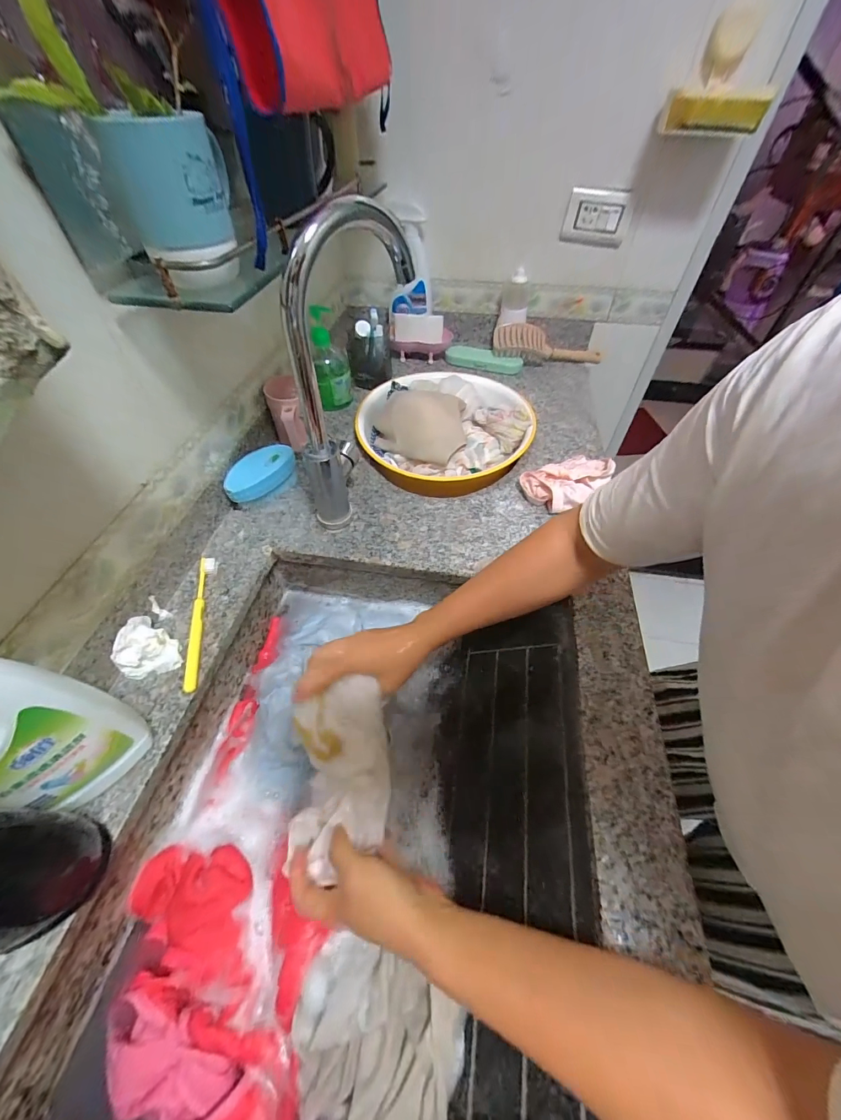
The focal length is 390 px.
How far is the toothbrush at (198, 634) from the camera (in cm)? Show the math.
Edges: (208, 558), (188, 695)
Physical size across the line of sight ≈ 16.0 cm
Size in pixels = √((208 - 188)² + (695 - 558)²) = 138 px
Depth = focal length · physical size / size in pixels = 390 · 16.0 / 138 = 45.2 cm
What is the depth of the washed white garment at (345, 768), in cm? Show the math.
Edges: (343, 678), (333, 885)
Physical size across the line of sight ≈ 20.9 cm
Size in pixels = √((343 - 333)² + (885 - 678)²) = 207 px
Depth = focal length · physical size / size in pixels = 390 · 20.9 / 207 = 39.4 cm
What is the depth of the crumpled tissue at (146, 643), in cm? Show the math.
Edges: (172, 615), (119, 672)
Physical size across the line of sight ≈ 8.4 cm
Size in pixels = √((172 - 119)² + (672 - 615)²) = 78 px
Depth = focal length · physical size / size in pixels = 390 · 8.4 / 78 = 42.0 cm
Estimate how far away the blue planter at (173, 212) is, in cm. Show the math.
Edges: (144, 116), (205, 290)
Physical size across the line of sight ≈ 15.4 cm
Size in pixels = √((205 - 144)² + (290 - 116)²) = 184 px
Depth = focal length · physical size / size in pixels = 390 · 15.4 / 184 = 32.6 cm
